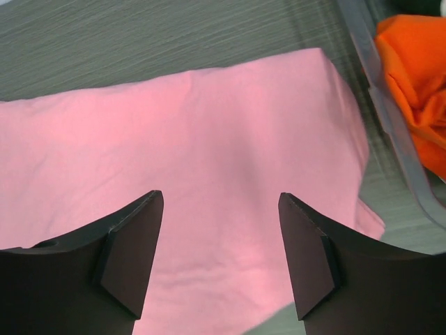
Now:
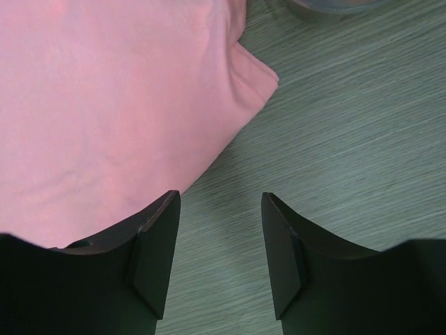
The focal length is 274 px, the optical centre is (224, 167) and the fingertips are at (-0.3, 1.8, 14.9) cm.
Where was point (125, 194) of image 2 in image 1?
[246, 294]
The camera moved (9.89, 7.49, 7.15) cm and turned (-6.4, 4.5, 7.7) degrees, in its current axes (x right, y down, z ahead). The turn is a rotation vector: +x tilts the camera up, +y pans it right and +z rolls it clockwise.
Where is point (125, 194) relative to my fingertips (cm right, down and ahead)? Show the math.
Same point in image 1: (246, 294)
Lens distortion: small
Corrected for the turn = (246, 294) rotated by (6.4, -4.5, -7.7) degrees = (238, 256)
Disparity in x = 238 - 125 = 113 px
Pixels from centre = 238 - 224 = 14 px
Depth = (focal length × move right - pixels from centre × move ahead) / disparity = (274 × 9.89 - 14 × 7.15) / 113 = (2709.86 - 100.1) / 113 = 2609.76 / 113 = 23.1 cm
Right of the camera = (x - centre x) × depth / focal length = (125 - 224) × 23.1 / 274 = -8.3 cm
Down from the camera = (y - centre y) × depth / focal length = (194 - 167) × 23.1 / 274 = 2.3 cm
Offset = (right, down, depth) - fingertips = (-8.3, 2.3, 23.1) - (-0.3, 1.8, 14.9) = (-8.0, 0.5, 8.2) cm
If I closed now, would that point be between the fingertips? no
